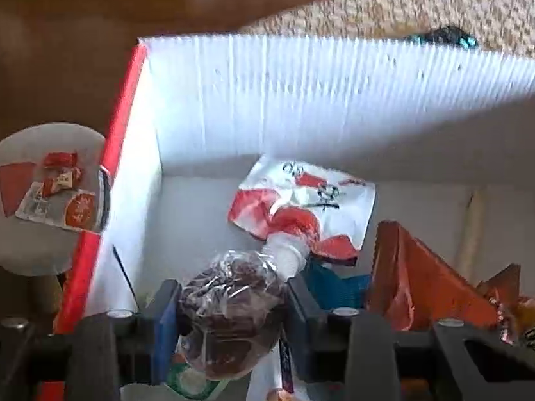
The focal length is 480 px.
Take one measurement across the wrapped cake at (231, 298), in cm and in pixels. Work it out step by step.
True span ~ 3.9 cm
Edges: (231, 251), (231, 379)
Apparent span = 379 - 251 = 128 px
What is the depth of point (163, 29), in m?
1.310
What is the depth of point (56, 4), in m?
1.423
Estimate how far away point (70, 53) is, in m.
1.261
